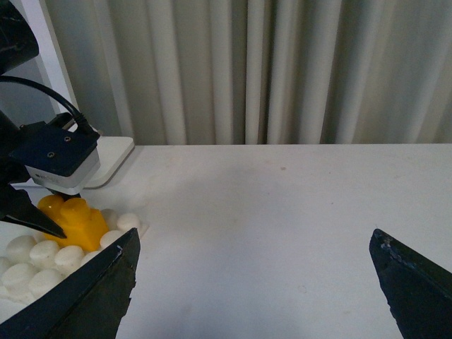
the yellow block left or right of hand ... Left.
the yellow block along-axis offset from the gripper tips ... 5.5 inches.
